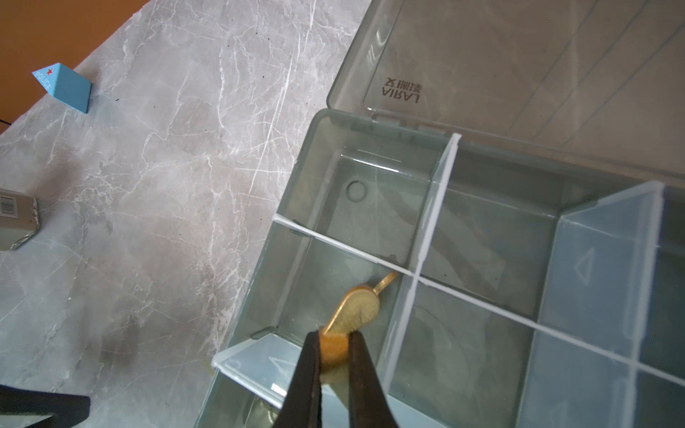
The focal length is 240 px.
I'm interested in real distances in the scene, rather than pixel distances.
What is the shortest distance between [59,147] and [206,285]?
0.238m

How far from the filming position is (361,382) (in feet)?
0.221

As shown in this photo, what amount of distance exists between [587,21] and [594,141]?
84 millimetres

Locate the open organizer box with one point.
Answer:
(302, 174)

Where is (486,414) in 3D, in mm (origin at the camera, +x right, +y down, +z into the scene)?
(81, 104, 128)

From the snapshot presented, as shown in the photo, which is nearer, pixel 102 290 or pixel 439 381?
pixel 439 381

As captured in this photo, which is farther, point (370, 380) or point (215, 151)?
point (215, 151)

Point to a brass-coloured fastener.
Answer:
[358, 307]

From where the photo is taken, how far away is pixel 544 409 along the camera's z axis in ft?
0.355

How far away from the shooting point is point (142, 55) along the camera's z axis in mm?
258

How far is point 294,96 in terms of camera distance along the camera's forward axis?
8.02 inches

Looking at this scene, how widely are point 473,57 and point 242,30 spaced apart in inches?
8.27

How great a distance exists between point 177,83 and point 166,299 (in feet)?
0.625

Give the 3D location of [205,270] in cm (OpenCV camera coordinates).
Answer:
(-10.0, 4.5, 18.6)

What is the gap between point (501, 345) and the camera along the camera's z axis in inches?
5.23

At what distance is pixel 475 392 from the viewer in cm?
13.1

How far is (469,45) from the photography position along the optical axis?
17.9 cm

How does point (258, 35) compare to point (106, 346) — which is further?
point (258, 35)

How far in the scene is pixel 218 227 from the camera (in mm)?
191
